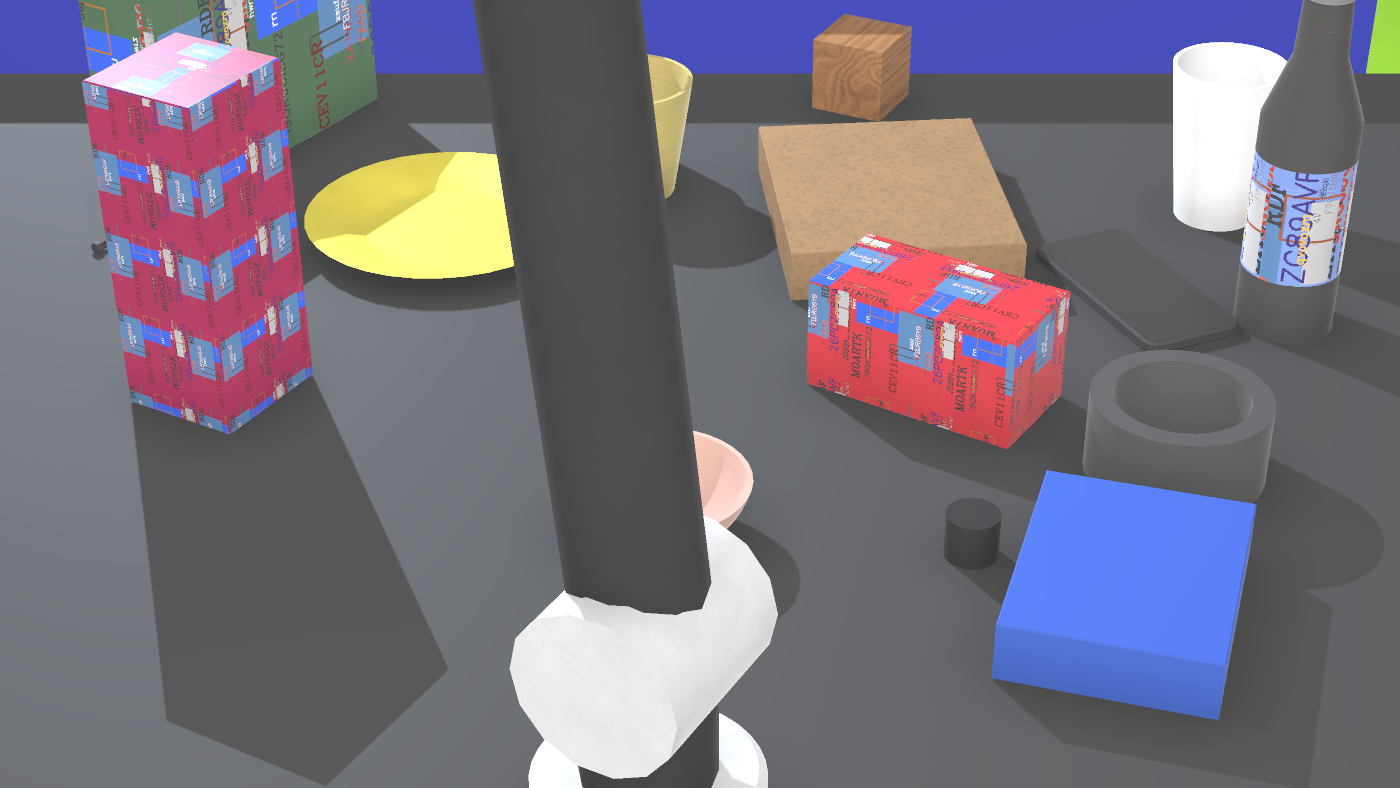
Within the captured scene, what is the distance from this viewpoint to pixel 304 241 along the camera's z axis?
5.059 feet

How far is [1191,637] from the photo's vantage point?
3.682 ft

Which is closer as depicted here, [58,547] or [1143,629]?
[1143,629]

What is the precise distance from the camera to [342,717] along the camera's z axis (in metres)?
1.126

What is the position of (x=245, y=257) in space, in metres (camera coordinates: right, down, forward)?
(-0.255, -0.076, 1.310)

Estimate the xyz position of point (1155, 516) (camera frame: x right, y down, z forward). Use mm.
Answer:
(236, 63, 1209)

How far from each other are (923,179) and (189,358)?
19.76 inches

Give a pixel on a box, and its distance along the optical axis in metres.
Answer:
[1126, 594], 1.152 metres

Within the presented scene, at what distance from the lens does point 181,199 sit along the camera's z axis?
1268 mm

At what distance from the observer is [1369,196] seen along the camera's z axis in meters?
1.593

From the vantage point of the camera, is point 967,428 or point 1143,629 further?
point 967,428

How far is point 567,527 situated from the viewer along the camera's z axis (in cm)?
95.3

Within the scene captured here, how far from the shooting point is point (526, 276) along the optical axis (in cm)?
90.1

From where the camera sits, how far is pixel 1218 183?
1528 millimetres

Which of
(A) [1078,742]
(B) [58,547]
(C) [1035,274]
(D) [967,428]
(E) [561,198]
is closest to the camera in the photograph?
(E) [561,198]

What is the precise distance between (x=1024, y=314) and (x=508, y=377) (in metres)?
0.309

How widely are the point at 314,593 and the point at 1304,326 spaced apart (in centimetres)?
62.0

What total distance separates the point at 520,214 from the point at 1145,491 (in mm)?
472

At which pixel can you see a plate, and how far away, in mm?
(416,217), 1562 mm
